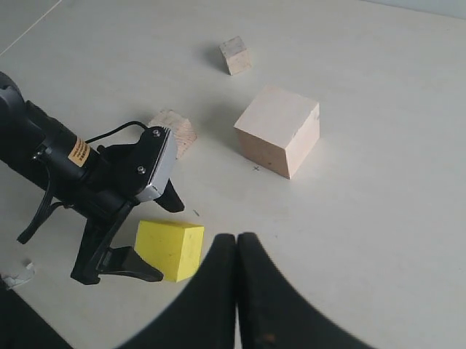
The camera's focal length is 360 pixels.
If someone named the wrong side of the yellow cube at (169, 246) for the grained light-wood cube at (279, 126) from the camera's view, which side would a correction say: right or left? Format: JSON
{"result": "right"}
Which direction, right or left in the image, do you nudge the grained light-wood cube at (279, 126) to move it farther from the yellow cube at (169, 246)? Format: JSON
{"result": "right"}
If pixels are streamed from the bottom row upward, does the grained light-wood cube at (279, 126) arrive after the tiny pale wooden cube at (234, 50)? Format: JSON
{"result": "no"}
